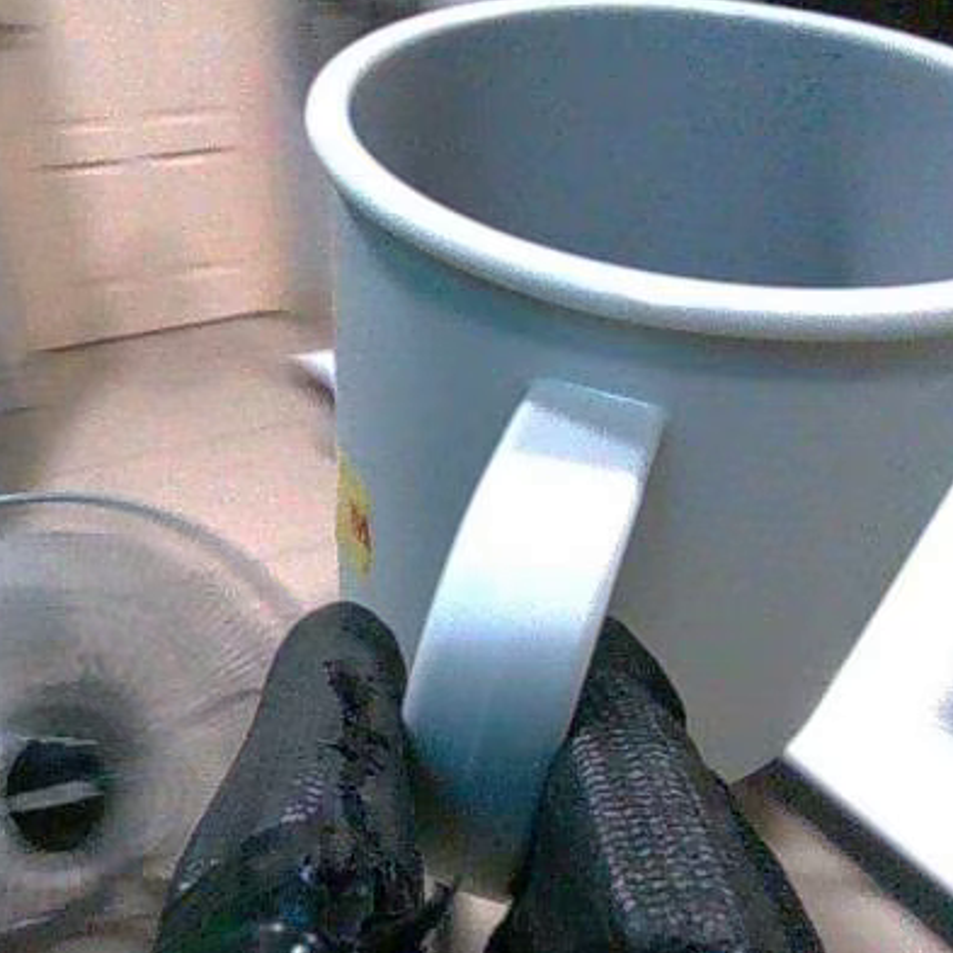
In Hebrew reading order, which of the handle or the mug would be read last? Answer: the handle
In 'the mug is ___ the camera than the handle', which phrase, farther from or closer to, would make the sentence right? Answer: farther from
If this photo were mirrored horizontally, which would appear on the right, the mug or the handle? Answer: the handle
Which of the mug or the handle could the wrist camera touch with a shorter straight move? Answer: the handle
